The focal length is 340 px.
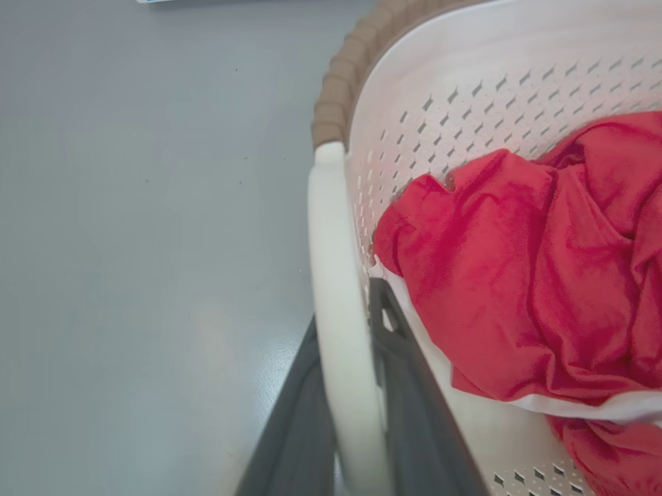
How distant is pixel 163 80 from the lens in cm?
25.6

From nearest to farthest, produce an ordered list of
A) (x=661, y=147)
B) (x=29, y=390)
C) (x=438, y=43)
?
(x=438, y=43) < (x=661, y=147) < (x=29, y=390)

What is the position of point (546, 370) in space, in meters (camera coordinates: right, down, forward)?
(0.114, 0.066, 0.168)

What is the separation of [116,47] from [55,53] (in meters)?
0.051

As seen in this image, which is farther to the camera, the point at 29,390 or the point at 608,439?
the point at 29,390

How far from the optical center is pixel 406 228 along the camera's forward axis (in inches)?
7.68

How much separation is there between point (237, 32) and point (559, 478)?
356 mm

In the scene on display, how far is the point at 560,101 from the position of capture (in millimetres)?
157

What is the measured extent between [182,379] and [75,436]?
0.236 ft

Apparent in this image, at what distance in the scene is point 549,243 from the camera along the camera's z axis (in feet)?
0.573

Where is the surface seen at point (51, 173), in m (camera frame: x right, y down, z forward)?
(-0.200, -0.054, 0.249)

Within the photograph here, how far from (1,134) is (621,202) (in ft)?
1.357

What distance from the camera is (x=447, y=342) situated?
0.188 metres

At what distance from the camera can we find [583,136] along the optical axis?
0.174 metres

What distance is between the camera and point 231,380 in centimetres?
22.1

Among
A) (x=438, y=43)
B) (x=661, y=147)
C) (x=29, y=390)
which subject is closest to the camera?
(x=438, y=43)

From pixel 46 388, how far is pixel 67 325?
4.0cm

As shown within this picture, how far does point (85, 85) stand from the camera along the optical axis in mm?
260

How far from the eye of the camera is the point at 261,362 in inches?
8.70

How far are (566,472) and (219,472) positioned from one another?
0.195 meters

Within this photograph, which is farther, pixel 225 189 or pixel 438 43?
pixel 225 189

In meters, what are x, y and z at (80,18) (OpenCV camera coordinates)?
(-0.202, -0.186, 0.271)

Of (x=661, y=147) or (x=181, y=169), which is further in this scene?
(x=181, y=169)
